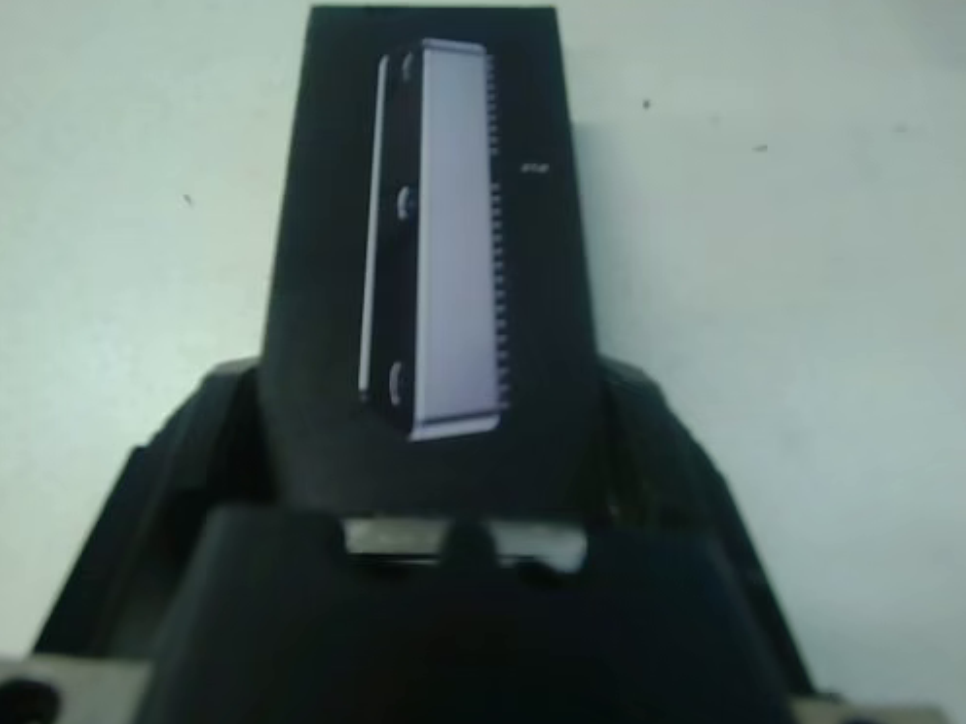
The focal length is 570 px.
How about the lid, does it exceed 0.03 meters across?
A) Yes
B) No
A
